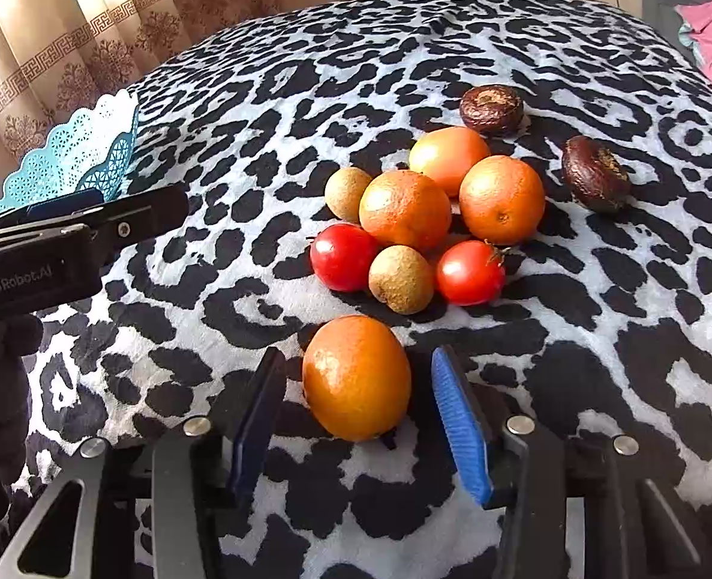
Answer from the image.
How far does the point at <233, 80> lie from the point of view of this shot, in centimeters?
33.3 cm
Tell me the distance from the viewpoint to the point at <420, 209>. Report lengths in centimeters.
14.5 cm
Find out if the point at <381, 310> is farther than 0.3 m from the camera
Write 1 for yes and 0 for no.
0
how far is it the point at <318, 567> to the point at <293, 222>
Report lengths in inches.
6.6 in
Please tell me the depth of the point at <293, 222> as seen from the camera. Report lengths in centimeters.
20.1 cm
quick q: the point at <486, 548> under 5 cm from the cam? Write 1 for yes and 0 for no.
0
